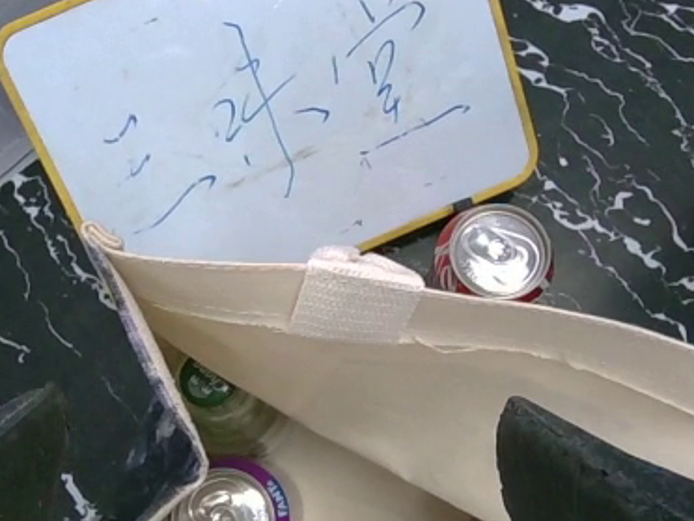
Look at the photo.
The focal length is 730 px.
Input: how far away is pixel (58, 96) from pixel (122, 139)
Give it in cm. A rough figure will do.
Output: About 4 cm.
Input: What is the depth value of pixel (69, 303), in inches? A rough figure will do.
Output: The camera is 20 in from pixel (69, 303).
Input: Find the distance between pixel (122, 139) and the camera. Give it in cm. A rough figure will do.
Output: Around 44 cm.
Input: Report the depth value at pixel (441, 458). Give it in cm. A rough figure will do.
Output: Around 34 cm.
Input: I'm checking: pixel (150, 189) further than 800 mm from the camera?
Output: No
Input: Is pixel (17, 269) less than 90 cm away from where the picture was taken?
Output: Yes
